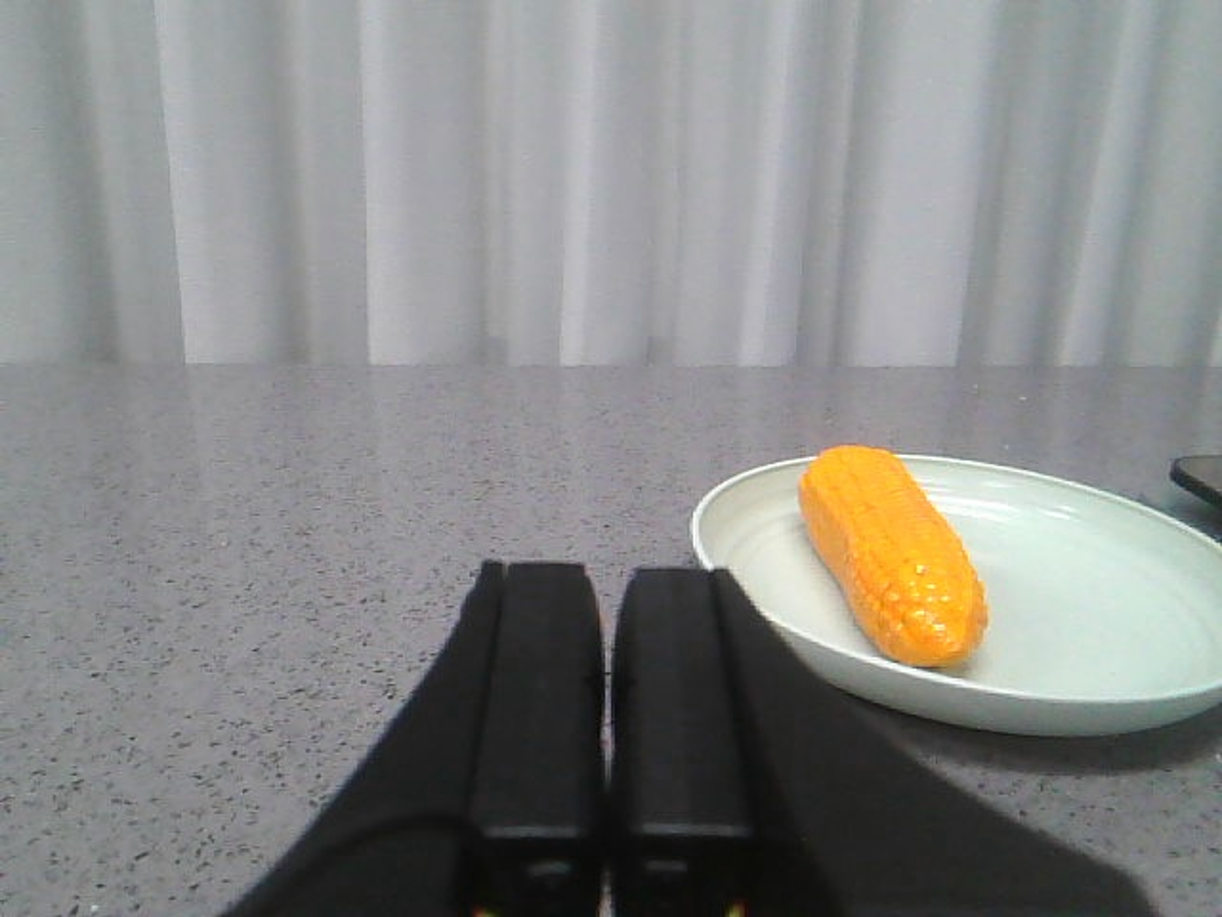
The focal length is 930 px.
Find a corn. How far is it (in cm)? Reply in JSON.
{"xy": [892, 551], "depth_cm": 32.1}
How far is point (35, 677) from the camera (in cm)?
30.4
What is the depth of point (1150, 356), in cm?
77.7
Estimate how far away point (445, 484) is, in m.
0.48
